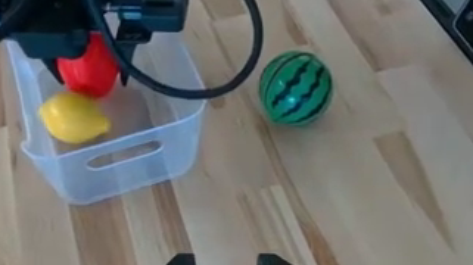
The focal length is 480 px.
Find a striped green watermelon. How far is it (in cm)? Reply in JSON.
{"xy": [296, 86], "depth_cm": 39.5}
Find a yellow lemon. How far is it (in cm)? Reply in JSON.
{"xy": [74, 118], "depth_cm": 38.5}
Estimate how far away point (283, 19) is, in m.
0.503
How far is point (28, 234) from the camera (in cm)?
39.1
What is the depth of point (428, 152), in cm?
41.2
